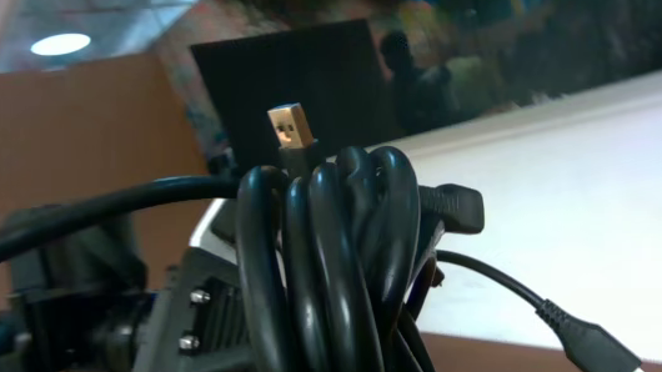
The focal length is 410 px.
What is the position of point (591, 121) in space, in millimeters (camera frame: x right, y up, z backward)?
(328, 81, -495)

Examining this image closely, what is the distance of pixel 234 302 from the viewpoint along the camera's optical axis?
7.81 inches

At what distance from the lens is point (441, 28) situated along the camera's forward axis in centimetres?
66.3

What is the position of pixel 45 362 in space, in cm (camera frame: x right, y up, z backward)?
(-16.5, -10.2, -23.8)

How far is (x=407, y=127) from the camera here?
2.460 ft

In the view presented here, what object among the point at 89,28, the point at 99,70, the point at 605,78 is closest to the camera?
the point at 605,78

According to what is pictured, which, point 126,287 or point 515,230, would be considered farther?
point 515,230

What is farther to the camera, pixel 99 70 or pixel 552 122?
pixel 99 70

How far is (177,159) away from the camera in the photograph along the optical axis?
1.026 meters

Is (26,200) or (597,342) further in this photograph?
(26,200)

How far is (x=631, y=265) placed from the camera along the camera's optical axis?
20.62 inches

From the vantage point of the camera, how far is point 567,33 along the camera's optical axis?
538mm

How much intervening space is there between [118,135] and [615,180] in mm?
953

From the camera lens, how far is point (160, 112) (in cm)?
101.8

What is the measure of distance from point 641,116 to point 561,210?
6.17 inches

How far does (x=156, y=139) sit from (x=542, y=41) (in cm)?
84.6

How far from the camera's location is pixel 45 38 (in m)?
1.494

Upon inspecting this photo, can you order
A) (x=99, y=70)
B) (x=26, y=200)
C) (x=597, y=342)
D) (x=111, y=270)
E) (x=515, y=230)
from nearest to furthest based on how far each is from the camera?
(x=597, y=342) → (x=111, y=270) → (x=515, y=230) → (x=26, y=200) → (x=99, y=70)

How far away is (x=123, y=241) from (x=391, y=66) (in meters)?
0.593

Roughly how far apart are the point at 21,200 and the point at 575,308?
0.983 metres

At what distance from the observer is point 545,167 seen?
55.2 cm

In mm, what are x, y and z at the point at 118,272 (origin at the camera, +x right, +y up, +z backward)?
(-133, -55, -258)
